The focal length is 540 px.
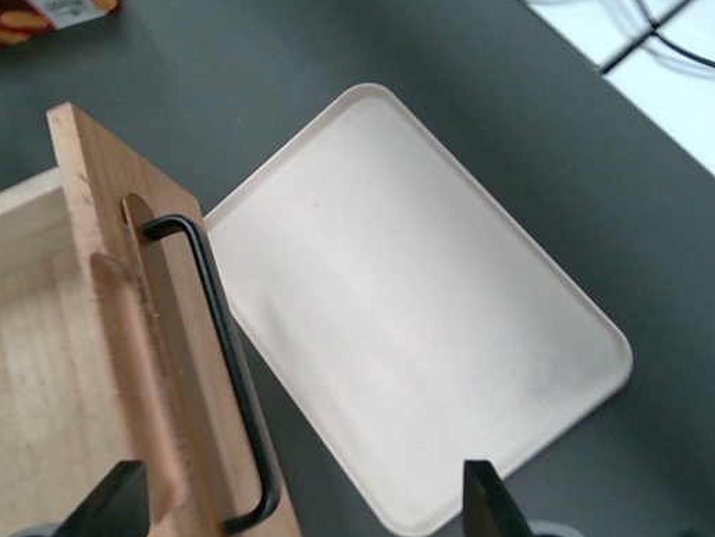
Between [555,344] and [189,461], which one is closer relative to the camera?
[189,461]

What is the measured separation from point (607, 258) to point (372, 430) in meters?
0.271

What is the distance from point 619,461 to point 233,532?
0.370 meters

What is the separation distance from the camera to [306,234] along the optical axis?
22.17 inches

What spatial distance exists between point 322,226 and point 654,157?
1.058 feet

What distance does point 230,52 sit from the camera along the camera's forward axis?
0.623 m

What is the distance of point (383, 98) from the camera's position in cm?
57.6

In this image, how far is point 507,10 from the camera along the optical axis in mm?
568

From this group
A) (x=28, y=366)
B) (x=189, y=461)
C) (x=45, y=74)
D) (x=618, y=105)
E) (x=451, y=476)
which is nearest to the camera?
(x=189, y=461)

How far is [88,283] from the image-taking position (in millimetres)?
227

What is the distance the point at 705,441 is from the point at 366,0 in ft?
1.792

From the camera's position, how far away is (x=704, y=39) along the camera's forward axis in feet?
1.747

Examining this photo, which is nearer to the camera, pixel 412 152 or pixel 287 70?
pixel 412 152

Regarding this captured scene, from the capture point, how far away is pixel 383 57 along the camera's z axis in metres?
0.585

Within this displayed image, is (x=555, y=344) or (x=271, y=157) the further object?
(x=271, y=157)

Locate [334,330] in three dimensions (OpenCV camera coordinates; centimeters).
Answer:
(-2.4, 6.2, 53.7)

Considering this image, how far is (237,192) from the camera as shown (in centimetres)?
58.4

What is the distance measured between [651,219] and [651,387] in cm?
15.2

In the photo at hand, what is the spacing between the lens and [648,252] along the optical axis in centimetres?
49.6

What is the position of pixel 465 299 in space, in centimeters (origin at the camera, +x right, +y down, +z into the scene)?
(10.3, 3.0, 51.9)

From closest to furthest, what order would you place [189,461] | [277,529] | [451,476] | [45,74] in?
[189,461]
[277,529]
[451,476]
[45,74]

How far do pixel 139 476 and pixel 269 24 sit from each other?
0.595 meters

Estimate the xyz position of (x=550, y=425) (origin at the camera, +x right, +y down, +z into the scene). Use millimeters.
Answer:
(172, 140, 481)
